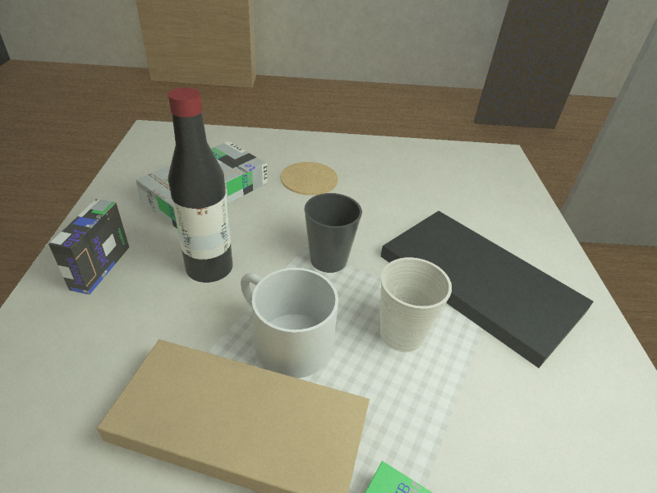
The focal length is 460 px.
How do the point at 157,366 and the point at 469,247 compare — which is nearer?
the point at 157,366

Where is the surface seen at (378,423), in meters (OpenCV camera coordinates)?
(0.049, 0.173, 0.448)

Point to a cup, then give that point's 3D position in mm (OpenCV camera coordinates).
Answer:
(331, 239), at (3, -8, 553)

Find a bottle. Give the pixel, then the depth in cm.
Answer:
(198,192), 48.6 cm

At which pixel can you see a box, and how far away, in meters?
(90, 246), 0.531 meters

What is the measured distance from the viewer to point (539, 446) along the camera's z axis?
442 millimetres

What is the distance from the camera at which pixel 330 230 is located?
541 mm

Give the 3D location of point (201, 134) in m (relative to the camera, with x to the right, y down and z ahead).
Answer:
(-0.129, -0.114, 0.466)

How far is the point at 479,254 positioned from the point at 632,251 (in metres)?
2.018

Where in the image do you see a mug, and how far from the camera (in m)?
[292,310], 0.535 m

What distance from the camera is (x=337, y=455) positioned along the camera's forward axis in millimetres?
397

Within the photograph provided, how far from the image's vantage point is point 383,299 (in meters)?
0.480

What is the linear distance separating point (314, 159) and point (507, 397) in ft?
1.653

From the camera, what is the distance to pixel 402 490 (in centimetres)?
37.7

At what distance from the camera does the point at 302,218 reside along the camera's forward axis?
684 mm

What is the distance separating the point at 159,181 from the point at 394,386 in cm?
43.4

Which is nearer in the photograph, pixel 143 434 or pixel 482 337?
pixel 143 434

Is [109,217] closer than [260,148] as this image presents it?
Yes

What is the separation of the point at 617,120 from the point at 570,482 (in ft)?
5.950

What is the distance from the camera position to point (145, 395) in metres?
0.428

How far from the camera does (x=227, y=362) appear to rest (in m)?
0.460
